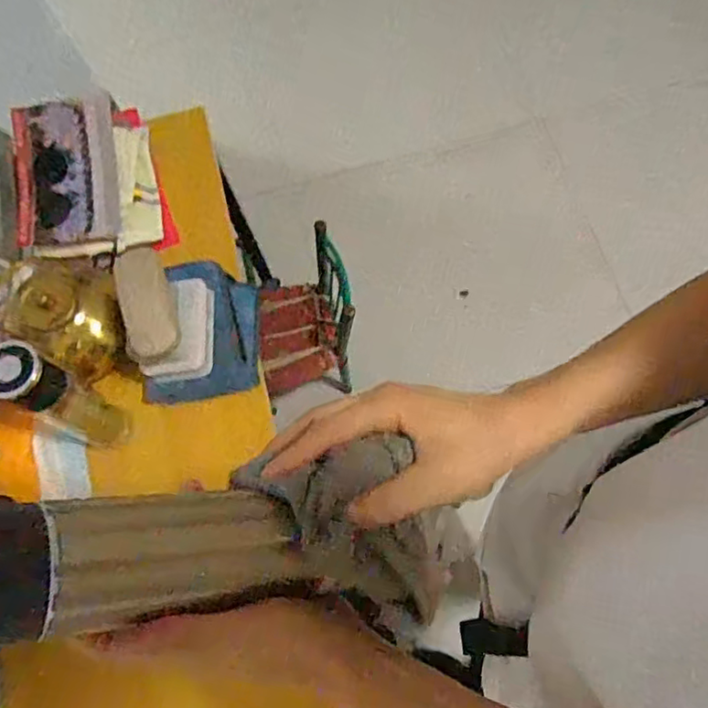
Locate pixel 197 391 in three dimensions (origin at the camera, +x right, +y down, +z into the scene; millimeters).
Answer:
(-223, 55, 913)

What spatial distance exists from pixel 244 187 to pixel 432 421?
1.27 m

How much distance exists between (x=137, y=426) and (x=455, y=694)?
65.3 centimetres

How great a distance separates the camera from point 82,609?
0.963 ft

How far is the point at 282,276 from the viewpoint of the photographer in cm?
169.6

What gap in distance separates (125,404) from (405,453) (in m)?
0.63

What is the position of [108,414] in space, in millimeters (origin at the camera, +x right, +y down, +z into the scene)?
(-333, 85, 874)

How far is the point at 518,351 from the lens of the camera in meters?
1.46

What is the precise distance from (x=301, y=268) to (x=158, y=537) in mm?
1394

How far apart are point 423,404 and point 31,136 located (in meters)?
0.93

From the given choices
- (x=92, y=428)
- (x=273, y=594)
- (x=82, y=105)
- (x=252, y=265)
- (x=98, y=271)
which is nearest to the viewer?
(x=273, y=594)

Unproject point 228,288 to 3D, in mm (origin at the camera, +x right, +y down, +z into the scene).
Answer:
(-186, -96, 962)

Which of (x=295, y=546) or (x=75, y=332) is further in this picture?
(x=75, y=332)

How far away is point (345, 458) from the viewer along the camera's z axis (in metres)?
0.36

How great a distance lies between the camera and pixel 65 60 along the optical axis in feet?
3.87

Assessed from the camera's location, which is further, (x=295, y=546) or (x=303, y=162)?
(x=303, y=162)

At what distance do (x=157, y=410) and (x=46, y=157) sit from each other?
1.466 feet

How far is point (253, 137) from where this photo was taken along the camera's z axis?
1.43 m

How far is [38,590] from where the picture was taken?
0.28 m

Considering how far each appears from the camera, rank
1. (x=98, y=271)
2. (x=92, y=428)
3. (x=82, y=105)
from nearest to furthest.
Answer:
(x=92, y=428), (x=98, y=271), (x=82, y=105)

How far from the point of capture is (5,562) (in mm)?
277

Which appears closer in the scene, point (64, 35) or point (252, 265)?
point (64, 35)

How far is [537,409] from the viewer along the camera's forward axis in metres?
0.39
